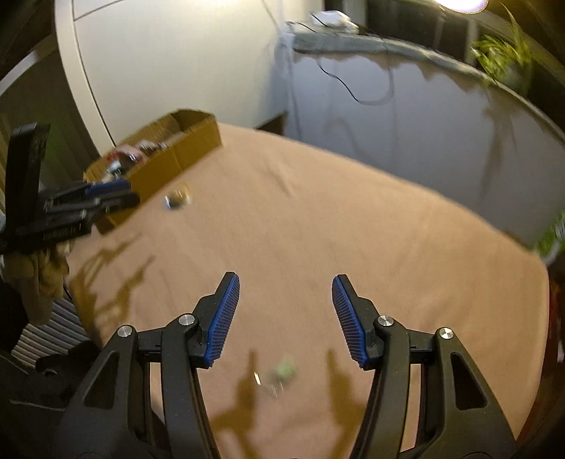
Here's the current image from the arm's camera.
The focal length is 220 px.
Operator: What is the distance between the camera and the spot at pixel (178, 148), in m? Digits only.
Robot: 0.304
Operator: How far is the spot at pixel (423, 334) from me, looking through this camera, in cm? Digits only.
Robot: 6.6
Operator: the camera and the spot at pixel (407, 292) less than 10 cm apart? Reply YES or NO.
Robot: NO
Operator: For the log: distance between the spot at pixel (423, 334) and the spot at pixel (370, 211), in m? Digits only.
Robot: 0.202
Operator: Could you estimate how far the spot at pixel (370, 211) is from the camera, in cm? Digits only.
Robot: 25.3
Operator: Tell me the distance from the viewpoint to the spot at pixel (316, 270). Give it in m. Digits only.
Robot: 0.210
